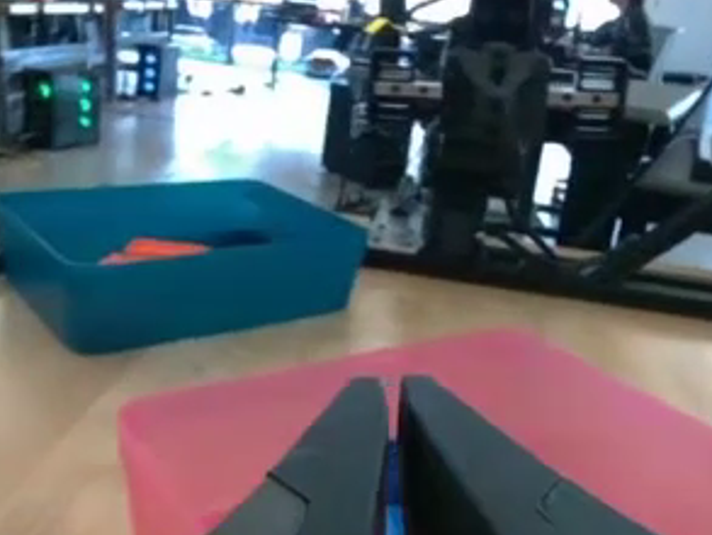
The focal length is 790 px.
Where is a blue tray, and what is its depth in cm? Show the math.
Pixel: (275, 271)
Opposite edges: (7, 275), (361, 256)
Size in the image = √((361 − 7)² + (275 − 256)²) = 355 px
Physical size ≈ 27.0 cm
Depth = focal length × physical size ÷ size in the image = 790 × 27.0 ÷ 355 = 60.1 cm
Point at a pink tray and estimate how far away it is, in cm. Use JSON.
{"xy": [205, 436], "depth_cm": 36.9}
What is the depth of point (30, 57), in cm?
464.2
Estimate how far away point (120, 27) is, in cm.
496.7
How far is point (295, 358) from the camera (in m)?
0.55
